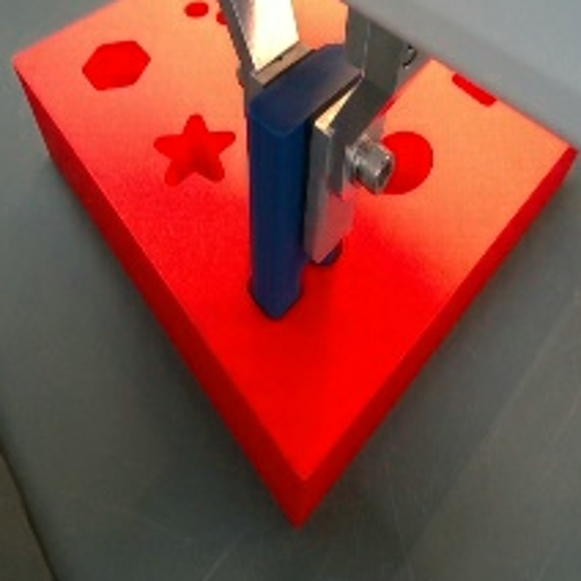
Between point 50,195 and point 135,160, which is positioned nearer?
point 135,160

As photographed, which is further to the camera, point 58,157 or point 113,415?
point 58,157

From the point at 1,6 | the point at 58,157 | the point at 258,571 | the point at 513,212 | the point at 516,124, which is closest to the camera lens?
the point at 258,571

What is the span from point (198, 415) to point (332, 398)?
74 mm

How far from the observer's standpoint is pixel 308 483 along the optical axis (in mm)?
139

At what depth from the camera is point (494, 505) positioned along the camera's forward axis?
181 millimetres

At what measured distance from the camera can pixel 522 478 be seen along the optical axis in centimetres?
18.6

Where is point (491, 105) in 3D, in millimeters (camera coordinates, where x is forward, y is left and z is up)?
(221, -102, 70)

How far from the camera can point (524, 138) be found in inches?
8.27

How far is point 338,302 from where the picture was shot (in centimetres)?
16.4

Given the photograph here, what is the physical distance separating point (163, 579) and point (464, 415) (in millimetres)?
140

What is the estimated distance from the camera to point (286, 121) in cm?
11.6

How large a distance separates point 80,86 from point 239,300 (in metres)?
0.133

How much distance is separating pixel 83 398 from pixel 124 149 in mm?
89

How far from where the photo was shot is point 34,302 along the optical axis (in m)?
0.216

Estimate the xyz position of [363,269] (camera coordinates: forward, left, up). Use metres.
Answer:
(0.171, -0.029, 0.006)

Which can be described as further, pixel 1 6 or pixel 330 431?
pixel 1 6

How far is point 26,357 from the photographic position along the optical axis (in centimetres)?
20.2

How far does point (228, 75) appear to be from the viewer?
22.4 cm

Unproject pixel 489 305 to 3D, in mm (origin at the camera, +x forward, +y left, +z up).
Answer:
(226, -103, -6)

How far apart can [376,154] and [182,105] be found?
0.133 meters

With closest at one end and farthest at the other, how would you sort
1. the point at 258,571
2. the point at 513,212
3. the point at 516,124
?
the point at 258,571, the point at 513,212, the point at 516,124

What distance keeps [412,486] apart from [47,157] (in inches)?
9.95
